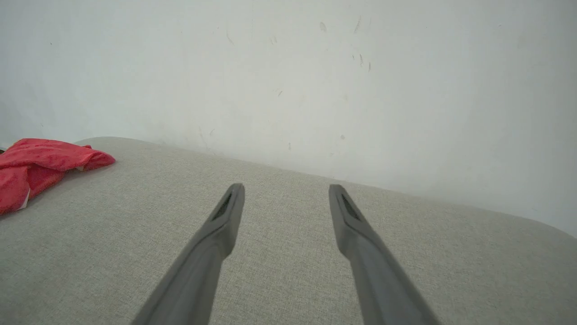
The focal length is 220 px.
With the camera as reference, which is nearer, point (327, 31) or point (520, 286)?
point (520, 286)

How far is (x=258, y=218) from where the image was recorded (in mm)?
313

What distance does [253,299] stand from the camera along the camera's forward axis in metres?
0.218

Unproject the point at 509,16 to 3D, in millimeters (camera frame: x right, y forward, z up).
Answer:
(347, 322, 228)

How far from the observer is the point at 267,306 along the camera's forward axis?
0.214 meters

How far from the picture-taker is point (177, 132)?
67.4 centimetres

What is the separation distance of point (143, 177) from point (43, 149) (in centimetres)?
16.7

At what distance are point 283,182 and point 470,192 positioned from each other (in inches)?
16.48

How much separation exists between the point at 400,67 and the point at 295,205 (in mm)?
318

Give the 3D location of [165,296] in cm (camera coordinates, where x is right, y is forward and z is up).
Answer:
(-3.3, 6.0, -3.7)

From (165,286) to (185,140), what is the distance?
0.684 m

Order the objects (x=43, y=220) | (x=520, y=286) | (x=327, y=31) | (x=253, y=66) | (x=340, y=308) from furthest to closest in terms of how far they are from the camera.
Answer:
(x=253, y=66) → (x=327, y=31) → (x=43, y=220) → (x=520, y=286) → (x=340, y=308)

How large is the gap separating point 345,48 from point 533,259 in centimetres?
43.7

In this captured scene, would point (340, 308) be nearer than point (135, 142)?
Yes

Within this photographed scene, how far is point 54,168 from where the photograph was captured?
1.163ft

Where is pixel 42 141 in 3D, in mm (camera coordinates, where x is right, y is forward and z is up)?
(-446, 389, 38)

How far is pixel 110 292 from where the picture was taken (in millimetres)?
216

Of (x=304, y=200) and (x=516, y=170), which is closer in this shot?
(x=304, y=200)

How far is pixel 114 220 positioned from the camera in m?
0.294

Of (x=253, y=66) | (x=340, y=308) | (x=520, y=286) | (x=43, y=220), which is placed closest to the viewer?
(x=340, y=308)

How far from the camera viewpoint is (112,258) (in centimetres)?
24.6

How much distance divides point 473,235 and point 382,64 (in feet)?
1.053

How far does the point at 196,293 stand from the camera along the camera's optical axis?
0.065 m
